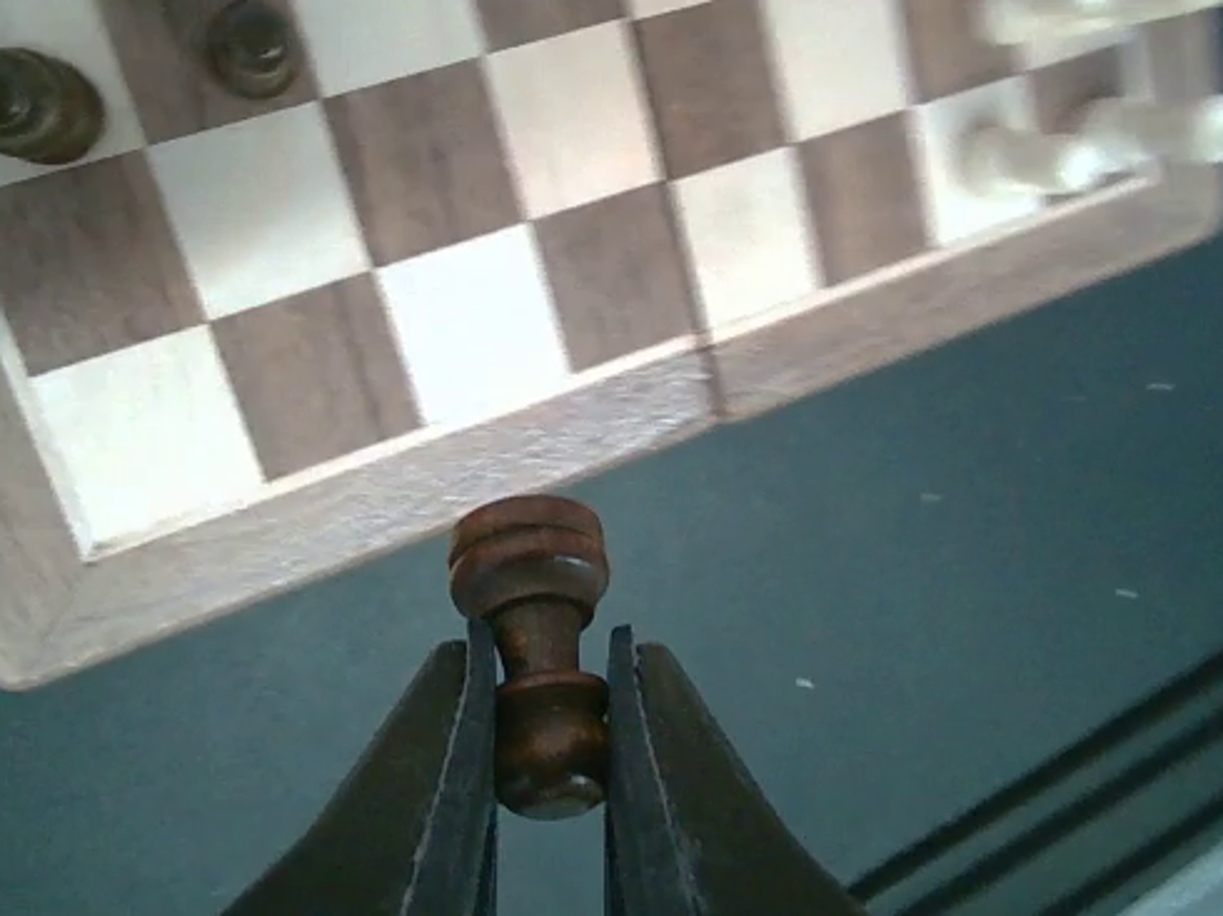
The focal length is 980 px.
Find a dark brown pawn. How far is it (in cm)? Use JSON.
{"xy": [527, 565], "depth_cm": 9.3}
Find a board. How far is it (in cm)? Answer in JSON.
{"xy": [600, 185], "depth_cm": 18.4}
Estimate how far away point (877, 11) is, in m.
0.197
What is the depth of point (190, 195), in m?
0.163
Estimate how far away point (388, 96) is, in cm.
17.0
